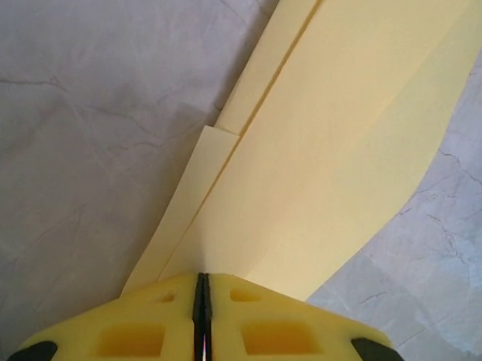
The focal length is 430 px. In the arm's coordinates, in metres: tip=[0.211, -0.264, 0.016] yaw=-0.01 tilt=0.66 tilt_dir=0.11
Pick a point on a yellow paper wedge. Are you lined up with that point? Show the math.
Yellow paper wedge: pixel (366, 124)
Going straight down, the gripper lands at: (196, 291)
Error right in the picture: about 0.057 m
Error up in the picture: about 0.028 m
Picture right, in the arm's axes = (cos(yaw), sin(yaw)) = (cos(-0.01), sin(-0.01)) = (1.000, -0.010)
Picture up, in the arm's axes = (-sin(yaw), cos(yaw)) = (0.010, 1.000)
Move = error right * picture right + error up * picture up = 0.057 * (1.000, -0.010) + 0.028 * (0.010, 1.000) = (0.057, 0.027) m
New position = tip + move = (0.211, -0.264) + (0.057, 0.027) = (0.268, -0.237) m
Length of the move = sqrt(0.057^2 + 0.027^2) = 0.063 m
Lined up (within 0.02 m)? 0.063 >= 0.02, so no
